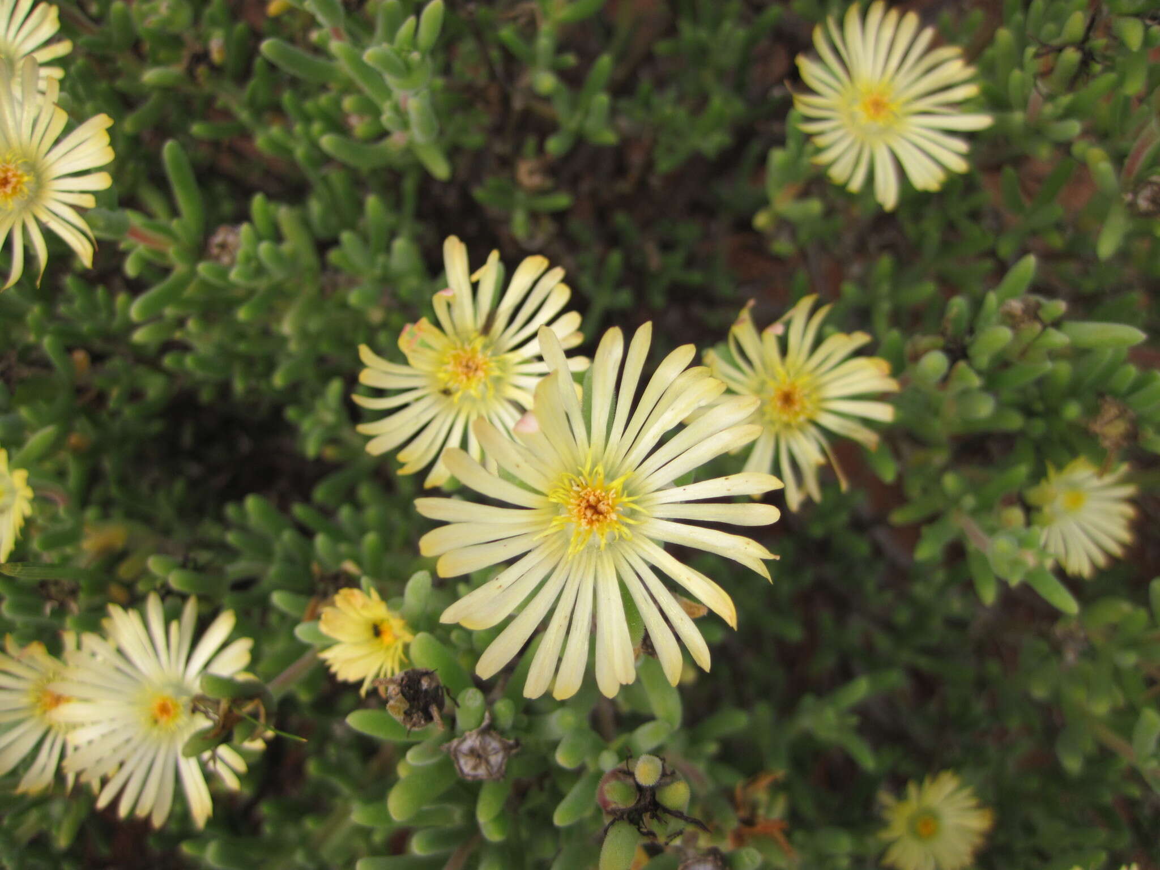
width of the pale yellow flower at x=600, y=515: 35 mm
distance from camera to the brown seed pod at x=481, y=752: 104 mm
